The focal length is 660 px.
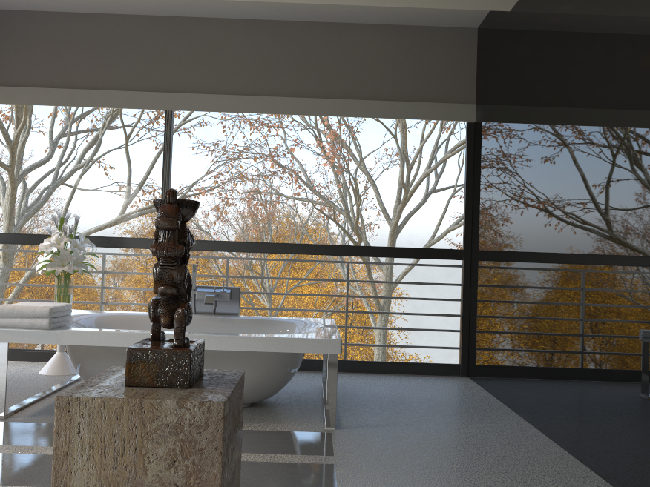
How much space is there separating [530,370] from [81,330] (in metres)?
2.65

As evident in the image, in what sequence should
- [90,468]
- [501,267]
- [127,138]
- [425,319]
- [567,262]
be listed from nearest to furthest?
[90,468]
[567,262]
[501,267]
[425,319]
[127,138]

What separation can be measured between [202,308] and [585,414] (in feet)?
9.50

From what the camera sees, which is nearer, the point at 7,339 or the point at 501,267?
the point at 7,339

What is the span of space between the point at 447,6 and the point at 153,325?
13.2ft

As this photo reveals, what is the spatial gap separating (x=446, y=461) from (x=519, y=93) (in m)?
2.52

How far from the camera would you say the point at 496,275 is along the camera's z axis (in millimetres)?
4833

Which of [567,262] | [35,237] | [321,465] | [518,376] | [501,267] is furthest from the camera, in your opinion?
[35,237]

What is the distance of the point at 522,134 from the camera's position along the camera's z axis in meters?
4.33

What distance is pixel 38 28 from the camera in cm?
561

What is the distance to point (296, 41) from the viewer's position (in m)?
5.64

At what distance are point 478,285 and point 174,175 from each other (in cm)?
378

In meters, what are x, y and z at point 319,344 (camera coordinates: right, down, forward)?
(-0.03, 0.57, 3.70)

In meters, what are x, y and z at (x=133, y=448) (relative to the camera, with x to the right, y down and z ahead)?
(-0.33, 0.35, 1.12)

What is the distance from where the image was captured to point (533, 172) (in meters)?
4.10

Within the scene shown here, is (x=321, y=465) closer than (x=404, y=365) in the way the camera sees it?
Yes

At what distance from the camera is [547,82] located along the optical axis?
12.8 ft

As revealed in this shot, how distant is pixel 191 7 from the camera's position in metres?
5.41

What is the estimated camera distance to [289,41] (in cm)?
564

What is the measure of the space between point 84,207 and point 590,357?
5990mm

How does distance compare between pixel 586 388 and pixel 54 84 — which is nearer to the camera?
pixel 586 388

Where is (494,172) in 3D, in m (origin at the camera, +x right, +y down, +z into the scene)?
(1.28, -0.54, 4.99)

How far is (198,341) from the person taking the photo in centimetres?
135
